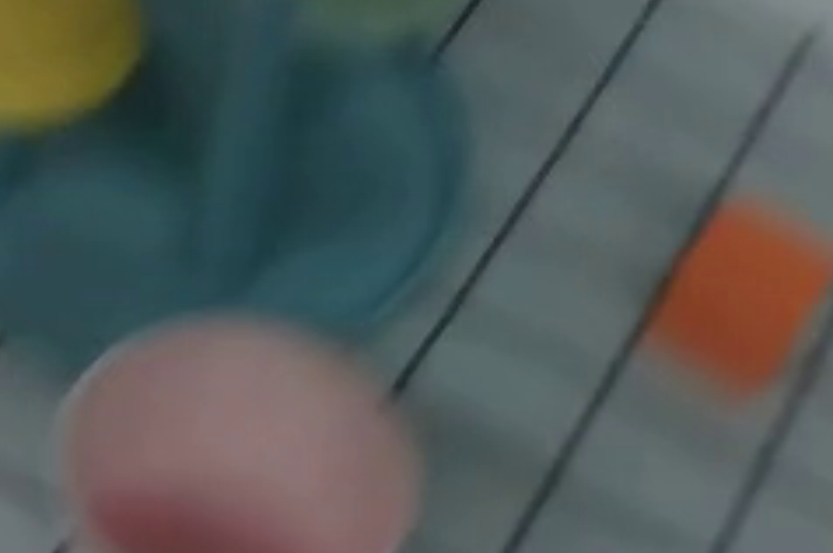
Which direction, left or right from the camera's perspective, does the orange block located at (750, 281) travel if someone pushes it directly away from the cup?
A. left
B. right

B.

In a photo editor, should I drag the cup left or right to bring it horizontally closer to the orange block located at (750, 281)?
A. left
B. right

B.

